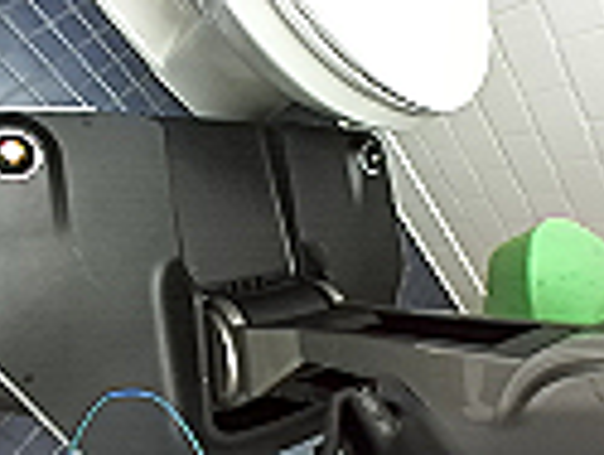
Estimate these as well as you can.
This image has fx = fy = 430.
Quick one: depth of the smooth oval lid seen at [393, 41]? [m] ~0.525 m
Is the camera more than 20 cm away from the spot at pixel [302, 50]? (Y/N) Y
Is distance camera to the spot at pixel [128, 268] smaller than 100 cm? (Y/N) Y
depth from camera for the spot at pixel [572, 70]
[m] ~0.738 m
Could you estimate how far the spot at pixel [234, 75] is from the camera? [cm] ~73.0 cm
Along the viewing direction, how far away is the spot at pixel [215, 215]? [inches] ~23.8 in
